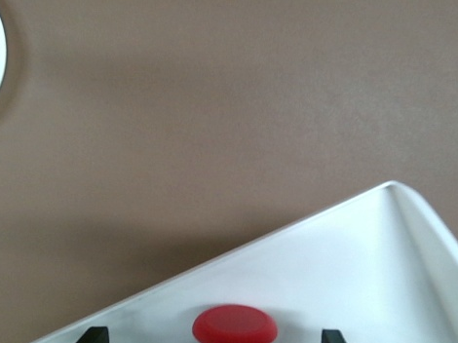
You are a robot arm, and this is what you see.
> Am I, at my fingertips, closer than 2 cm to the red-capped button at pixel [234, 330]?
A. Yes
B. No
A
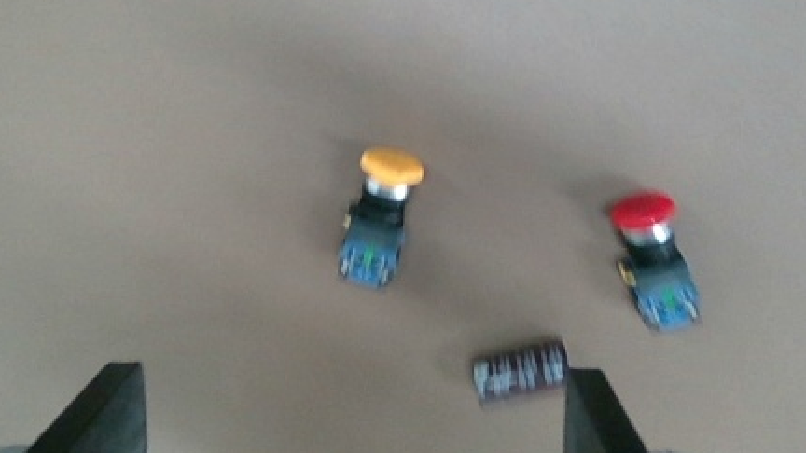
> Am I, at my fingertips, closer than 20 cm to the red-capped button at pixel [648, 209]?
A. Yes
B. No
B
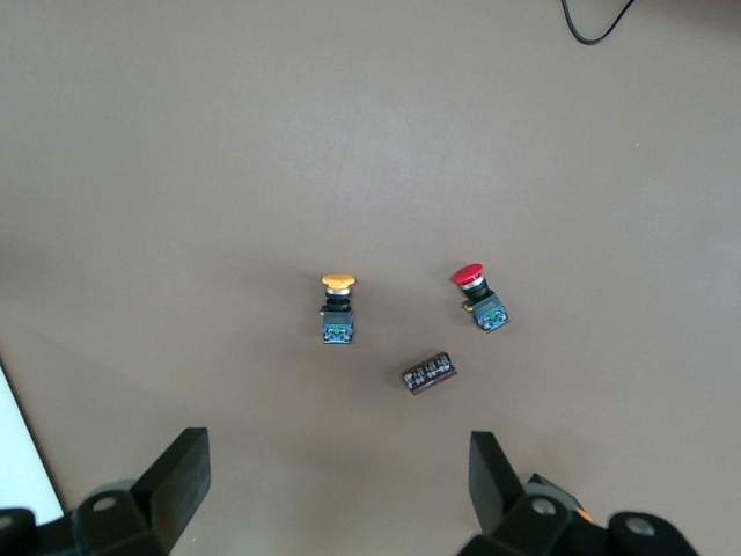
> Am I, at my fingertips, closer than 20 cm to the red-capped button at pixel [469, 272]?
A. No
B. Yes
A
